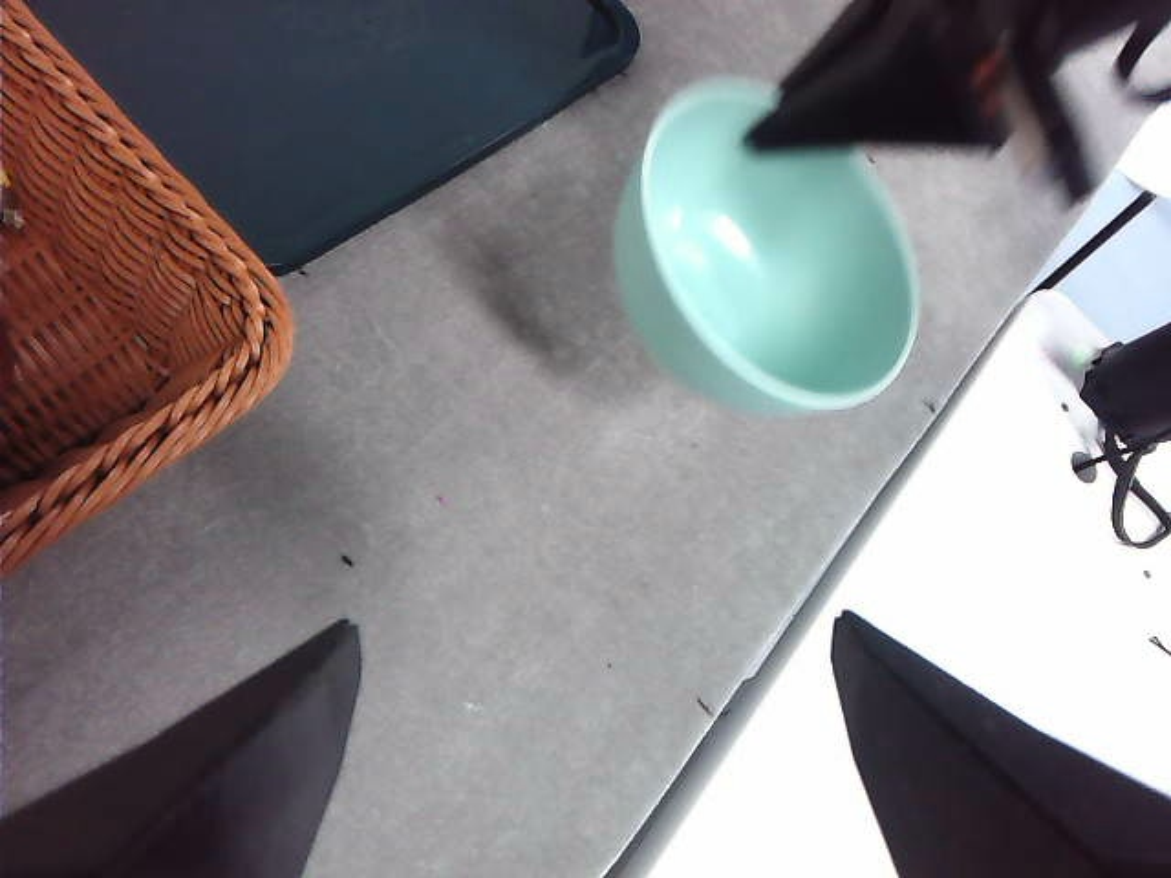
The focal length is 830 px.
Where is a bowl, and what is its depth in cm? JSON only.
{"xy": [767, 247], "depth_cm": 36.3}
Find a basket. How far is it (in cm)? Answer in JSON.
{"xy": [112, 311], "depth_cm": 30.1}
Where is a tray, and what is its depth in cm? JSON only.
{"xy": [332, 94], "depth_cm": 37.4}
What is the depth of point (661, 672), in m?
0.347
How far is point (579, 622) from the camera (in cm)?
34.1
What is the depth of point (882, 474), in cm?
42.7
